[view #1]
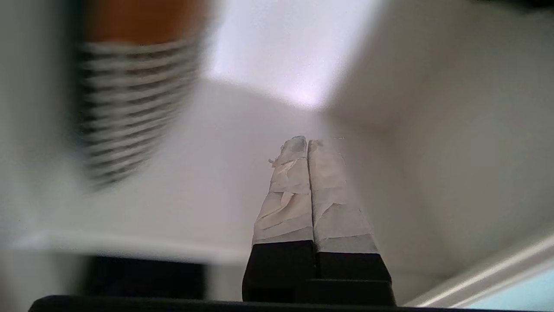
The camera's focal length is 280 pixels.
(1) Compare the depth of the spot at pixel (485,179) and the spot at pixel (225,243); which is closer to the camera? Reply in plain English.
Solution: I'd say the spot at pixel (225,243).
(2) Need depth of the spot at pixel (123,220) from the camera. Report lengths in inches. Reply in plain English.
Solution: 14.3 inches from the camera.
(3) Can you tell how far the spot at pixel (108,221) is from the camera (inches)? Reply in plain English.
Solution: Depth: 14.0 inches.
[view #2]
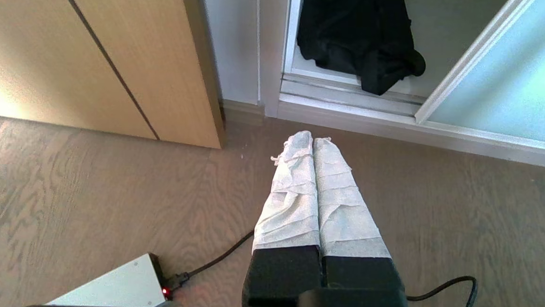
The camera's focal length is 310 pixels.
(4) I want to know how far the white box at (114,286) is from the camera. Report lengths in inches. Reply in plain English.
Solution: About 22.7 inches.
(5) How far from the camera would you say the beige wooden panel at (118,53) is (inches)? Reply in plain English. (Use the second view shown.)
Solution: Around 18.8 inches.
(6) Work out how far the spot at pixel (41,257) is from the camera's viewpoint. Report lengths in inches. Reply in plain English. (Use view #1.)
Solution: Depth: 12.8 inches.
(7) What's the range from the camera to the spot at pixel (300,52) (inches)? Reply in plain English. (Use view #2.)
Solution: Approximately 31.1 inches.
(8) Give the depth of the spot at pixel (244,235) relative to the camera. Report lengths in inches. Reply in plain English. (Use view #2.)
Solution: It's about 26.6 inches away.
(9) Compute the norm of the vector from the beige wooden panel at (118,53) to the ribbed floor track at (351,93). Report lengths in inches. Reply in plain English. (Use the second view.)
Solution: Straight line: 20.7 inches.
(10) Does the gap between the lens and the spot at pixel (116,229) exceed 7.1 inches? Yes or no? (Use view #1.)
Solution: yes
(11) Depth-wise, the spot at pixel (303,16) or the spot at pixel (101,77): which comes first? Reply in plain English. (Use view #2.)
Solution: The spot at pixel (101,77) is closer.
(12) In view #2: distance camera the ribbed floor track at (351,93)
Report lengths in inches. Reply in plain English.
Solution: Roughly 30.3 inches from the viewpoint.
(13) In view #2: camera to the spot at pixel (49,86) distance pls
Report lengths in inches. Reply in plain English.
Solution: 23.2 inches.
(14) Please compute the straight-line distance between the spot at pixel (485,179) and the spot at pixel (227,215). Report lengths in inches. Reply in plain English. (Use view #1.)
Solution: Roughly 22.4 inches.
